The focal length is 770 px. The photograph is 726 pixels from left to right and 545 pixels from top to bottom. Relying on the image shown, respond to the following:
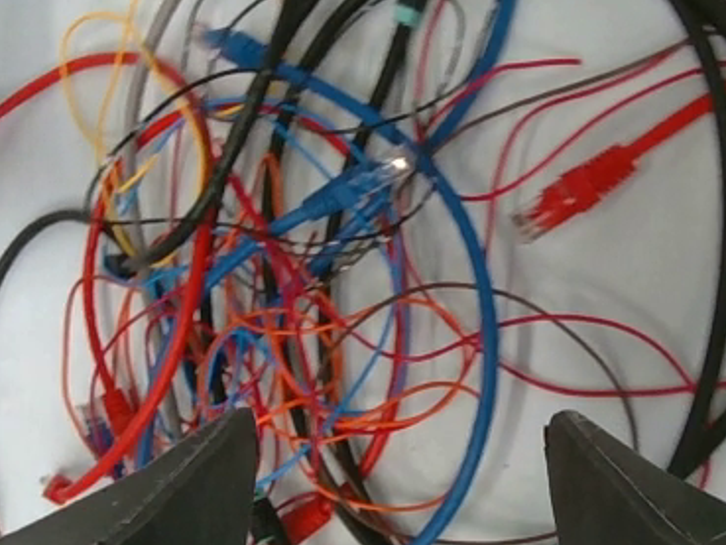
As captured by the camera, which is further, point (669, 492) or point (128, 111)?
point (128, 111)

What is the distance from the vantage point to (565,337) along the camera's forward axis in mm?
262

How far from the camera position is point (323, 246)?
299 mm

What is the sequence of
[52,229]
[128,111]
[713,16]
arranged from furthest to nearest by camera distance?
[52,229] > [128,111] > [713,16]

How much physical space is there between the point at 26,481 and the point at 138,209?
16.9cm

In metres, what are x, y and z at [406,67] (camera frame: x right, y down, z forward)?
(0.017, -0.077, 0.297)

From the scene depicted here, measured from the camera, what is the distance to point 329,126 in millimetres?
311

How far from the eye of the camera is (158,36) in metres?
0.347

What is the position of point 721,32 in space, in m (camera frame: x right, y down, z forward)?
(0.103, -0.069, 0.221)

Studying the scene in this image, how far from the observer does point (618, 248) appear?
25.4 cm

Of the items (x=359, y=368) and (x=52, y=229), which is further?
(x=52, y=229)

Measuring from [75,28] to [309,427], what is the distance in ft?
0.800

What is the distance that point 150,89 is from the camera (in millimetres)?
375

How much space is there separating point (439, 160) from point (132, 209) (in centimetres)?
16.4

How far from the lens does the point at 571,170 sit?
0.250 meters

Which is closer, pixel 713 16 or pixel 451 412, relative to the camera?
pixel 713 16

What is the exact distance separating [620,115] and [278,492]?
19.9 centimetres

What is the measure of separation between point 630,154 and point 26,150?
1.060 ft

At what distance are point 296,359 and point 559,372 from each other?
105mm

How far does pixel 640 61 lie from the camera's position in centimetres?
25.1

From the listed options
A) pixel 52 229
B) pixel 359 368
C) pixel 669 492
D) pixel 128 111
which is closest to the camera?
pixel 669 492

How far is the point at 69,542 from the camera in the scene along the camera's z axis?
8.2 cm

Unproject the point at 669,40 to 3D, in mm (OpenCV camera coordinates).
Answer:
(99, -74, 248)
